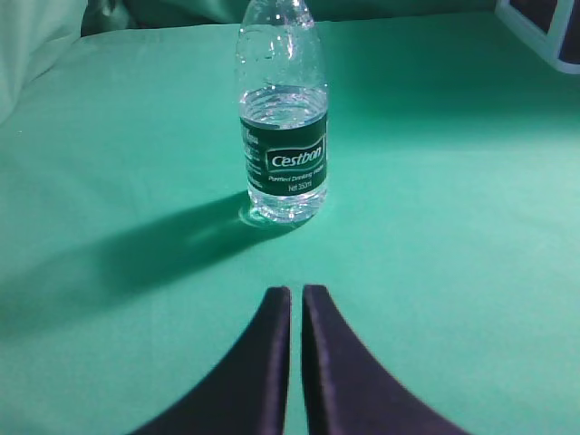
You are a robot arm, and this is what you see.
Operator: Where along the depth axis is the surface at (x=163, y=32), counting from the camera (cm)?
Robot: 68.9
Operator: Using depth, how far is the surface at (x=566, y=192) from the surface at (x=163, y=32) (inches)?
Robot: 23.2
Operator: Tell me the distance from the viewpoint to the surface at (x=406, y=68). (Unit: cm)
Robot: 54.4
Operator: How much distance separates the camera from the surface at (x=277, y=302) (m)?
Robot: 0.104
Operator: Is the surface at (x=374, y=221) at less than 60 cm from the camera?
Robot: yes
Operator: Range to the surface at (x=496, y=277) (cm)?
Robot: 28.2
